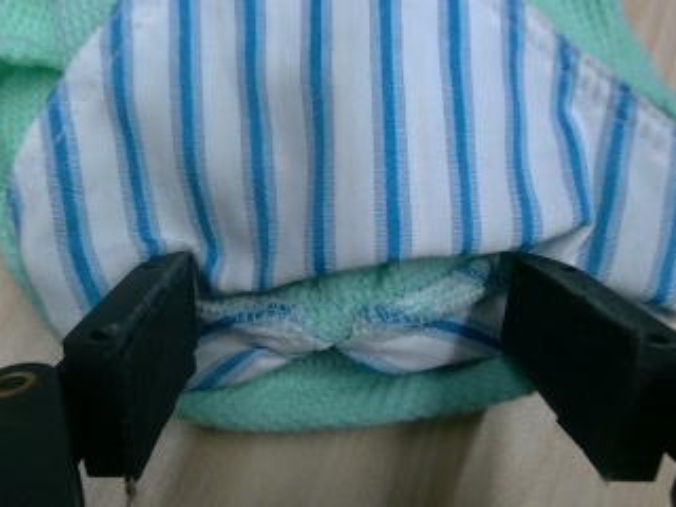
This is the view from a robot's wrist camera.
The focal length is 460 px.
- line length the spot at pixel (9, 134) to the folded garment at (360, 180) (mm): 78
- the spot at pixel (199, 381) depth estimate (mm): 88
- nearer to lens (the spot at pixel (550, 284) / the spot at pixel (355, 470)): spot at pixel (550, 284)
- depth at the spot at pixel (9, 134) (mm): 96
